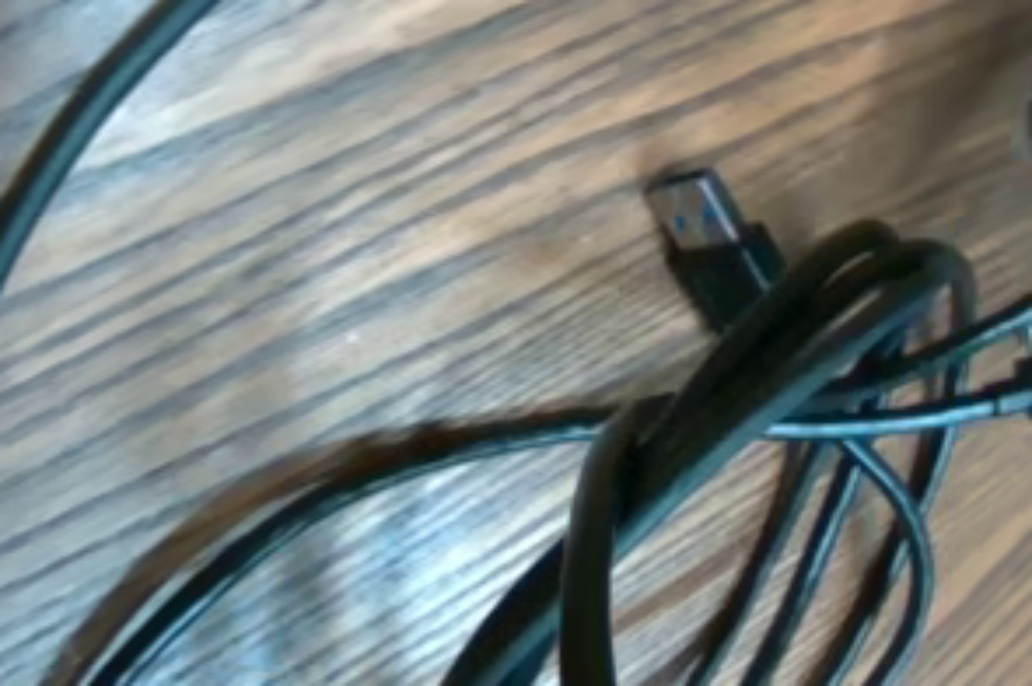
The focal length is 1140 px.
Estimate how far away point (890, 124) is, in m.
0.208
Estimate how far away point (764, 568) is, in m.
0.225
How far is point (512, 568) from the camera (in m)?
0.195
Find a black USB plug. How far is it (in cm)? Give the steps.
Location: (725, 257)
Endpoints: (669, 269), (748, 217)
Size in pixels = sqrt((748 - 669)^2 + (269 - 217)^2) = 95 px
Real size ≈ 1.6 cm
Depth = focal length * real size / size in pixels = 1140 * 1.6 / 95 = 19.2 cm
